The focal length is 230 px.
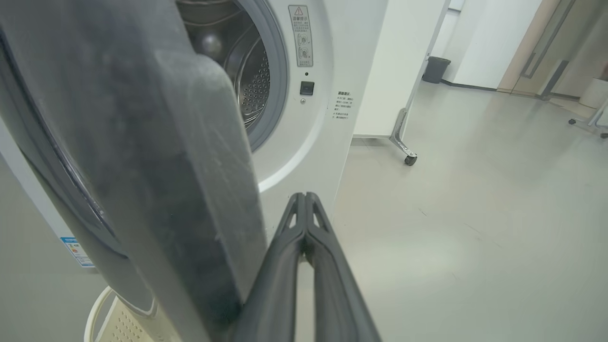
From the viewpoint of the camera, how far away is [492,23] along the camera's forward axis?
8.159 ft

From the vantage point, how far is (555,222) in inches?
34.95

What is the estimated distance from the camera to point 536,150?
4.781ft

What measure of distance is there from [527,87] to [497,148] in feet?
7.712

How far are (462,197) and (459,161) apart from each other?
0.337 metres

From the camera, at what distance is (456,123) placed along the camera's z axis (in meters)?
1.722

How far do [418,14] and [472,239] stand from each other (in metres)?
0.877

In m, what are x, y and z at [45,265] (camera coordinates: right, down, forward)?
(-0.620, 0.245, 0.534)

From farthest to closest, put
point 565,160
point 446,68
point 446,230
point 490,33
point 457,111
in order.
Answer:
1. point 446,68
2. point 490,33
3. point 457,111
4. point 565,160
5. point 446,230

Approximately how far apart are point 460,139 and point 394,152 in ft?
1.858

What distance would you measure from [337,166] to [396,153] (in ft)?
2.945

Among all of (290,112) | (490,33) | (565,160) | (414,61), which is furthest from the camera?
(490,33)

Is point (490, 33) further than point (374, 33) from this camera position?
Yes

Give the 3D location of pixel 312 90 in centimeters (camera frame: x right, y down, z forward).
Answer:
(1.6, -11.5, 36.8)

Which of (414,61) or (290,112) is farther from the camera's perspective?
(414,61)

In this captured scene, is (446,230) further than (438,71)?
No

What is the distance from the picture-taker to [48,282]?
50.3 cm

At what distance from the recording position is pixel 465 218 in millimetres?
856

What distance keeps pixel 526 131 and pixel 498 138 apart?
428mm

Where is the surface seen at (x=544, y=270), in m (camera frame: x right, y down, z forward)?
(0.760, 0.331, 0.695)

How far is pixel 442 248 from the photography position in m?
0.730

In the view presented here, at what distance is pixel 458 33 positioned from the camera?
2.753 meters

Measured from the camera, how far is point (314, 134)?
15.86 inches
